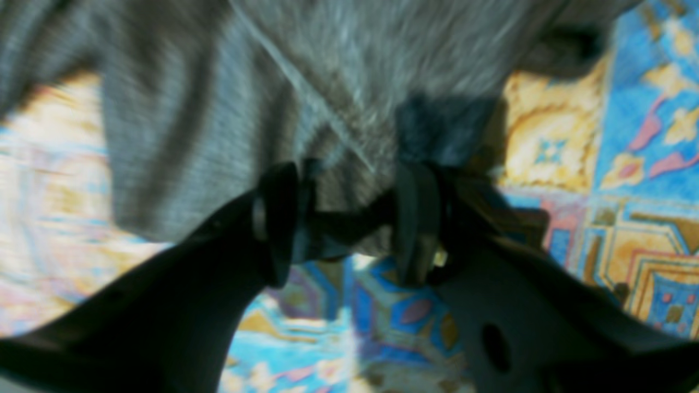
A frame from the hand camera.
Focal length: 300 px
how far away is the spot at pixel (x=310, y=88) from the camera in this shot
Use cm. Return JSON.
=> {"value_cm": 12.0}
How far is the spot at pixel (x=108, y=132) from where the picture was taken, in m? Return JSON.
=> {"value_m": 0.147}
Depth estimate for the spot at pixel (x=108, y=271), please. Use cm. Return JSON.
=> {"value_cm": 16.1}
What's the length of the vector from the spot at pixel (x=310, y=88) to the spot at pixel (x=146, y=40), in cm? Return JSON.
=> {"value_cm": 8.4}
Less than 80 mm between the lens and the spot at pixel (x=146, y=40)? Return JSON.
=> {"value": false}
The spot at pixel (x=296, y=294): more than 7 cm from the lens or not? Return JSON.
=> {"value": true}
